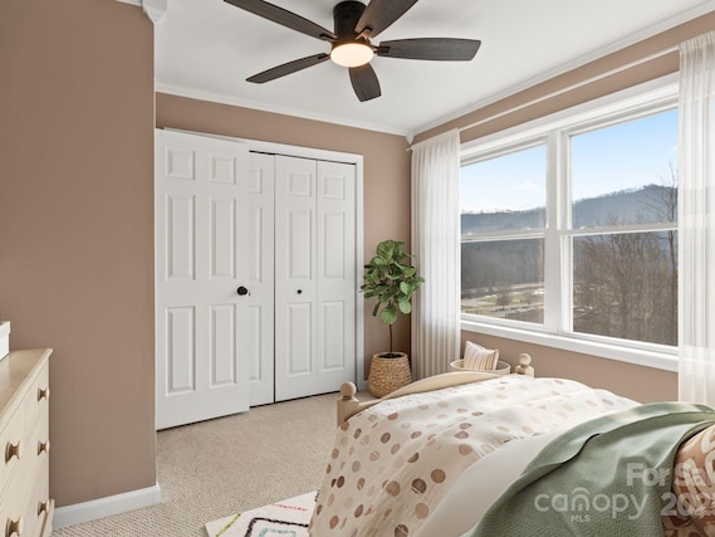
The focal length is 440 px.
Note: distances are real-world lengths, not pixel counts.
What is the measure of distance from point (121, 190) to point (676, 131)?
129 inches

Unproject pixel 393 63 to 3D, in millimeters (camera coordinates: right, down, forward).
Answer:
(255, -1439, 3107)

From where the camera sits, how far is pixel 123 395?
2.28 meters

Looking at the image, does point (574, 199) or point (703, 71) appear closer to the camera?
point (703, 71)

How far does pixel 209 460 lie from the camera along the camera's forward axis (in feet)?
9.30

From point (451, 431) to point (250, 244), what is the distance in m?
2.85

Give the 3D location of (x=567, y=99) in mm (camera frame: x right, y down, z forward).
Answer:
(1517, -1218, 3206)

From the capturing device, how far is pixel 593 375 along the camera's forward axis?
3037 millimetres

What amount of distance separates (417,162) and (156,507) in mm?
3644

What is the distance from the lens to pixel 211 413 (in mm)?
3558

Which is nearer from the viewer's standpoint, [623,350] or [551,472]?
[551,472]

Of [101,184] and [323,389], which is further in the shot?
[323,389]

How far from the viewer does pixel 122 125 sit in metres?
2.25

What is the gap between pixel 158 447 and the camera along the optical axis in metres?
3.04

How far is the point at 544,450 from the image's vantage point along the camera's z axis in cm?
111

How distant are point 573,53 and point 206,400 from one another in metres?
3.70

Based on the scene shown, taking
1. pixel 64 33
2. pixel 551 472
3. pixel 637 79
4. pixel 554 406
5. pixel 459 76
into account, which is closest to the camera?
pixel 551 472

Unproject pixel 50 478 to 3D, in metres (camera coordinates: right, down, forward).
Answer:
(-1.48, 1.01, 2.12)

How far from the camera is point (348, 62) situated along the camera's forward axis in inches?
97.9

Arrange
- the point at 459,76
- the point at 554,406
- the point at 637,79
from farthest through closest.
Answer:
the point at 459,76, the point at 637,79, the point at 554,406

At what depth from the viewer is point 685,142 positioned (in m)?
2.47

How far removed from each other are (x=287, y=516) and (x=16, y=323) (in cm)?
159

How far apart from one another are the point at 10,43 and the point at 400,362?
11.5 ft
